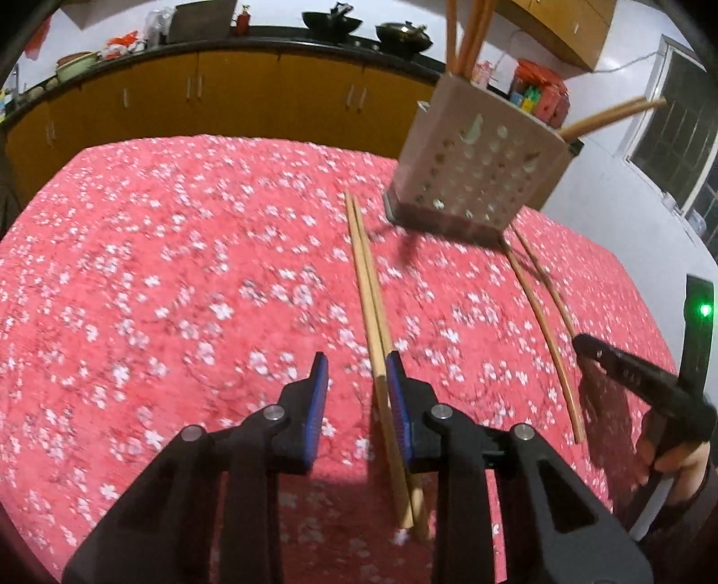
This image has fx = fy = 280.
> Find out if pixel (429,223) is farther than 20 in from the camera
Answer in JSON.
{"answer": false}
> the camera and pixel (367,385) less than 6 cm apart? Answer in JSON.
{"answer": false}
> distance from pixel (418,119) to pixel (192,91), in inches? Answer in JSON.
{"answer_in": 50.6}
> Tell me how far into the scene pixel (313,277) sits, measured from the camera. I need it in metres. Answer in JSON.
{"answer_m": 0.180}
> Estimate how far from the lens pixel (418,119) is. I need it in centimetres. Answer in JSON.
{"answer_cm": 19.3}
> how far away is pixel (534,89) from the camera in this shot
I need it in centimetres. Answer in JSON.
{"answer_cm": 125.0}
